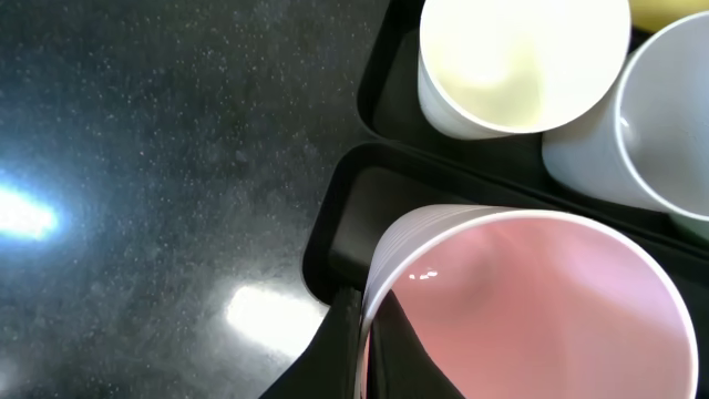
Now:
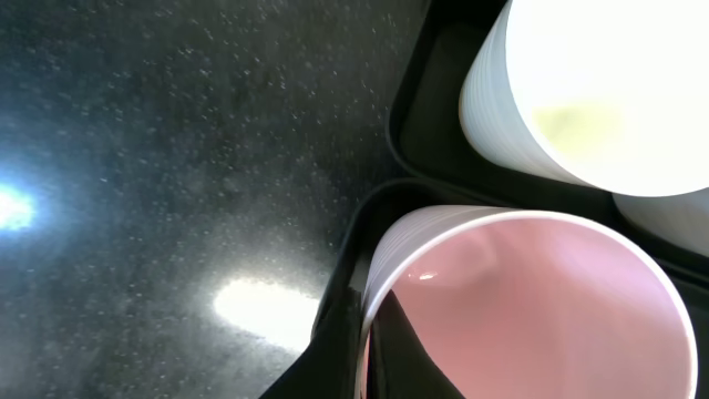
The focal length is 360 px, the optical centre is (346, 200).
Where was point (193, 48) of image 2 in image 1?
[213, 50]
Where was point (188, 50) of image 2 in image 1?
[209, 51]
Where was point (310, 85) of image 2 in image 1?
[303, 78]
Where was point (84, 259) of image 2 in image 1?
[125, 216]
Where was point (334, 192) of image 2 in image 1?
[321, 161]
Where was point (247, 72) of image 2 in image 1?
[254, 68]
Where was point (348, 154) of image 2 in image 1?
[333, 131]
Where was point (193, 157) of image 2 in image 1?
[211, 135]
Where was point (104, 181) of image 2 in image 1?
[142, 153]
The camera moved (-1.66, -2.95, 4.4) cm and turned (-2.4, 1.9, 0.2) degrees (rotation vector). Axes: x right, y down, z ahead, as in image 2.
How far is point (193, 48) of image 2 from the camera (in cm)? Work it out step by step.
In image 1: (213, 50)
Lens distortion: small
With the camera's turn undone = (213, 50) rotated by (2.4, -1.9, -0.2) degrees = (196, 30)
Disparity in y = 30 - 48 = -18 px
Pixels from centre = 30 - 200 = -170 px
Depth = (focal length * move down - pixels from centre * move ahead) / disparity = (360 * (-2.95) - (-170) * 4.4) / (-18) = (-1062 - (-748)) / (-18) = -314 / (-18) = 17.4 cm
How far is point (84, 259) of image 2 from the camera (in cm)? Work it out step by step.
In image 1: (125, 216)
Lens distortion: small
With the camera's turn undone = (125, 216) rotated by (2.4, -1.9, -0.2) degrees = (108, 202)
Disparity in y = 202 - 259 = -57 px
Pixels from centre = 202 - 200 = 2 px
Depth = (focal length * move down - pixels from centre * move ahead) / disparity = (360 * (-2.95) - 2 * 4.4) / (-57) = (-1062 - 8.8) / (-57) = -1070.8 / (-57) = 18.8 cm
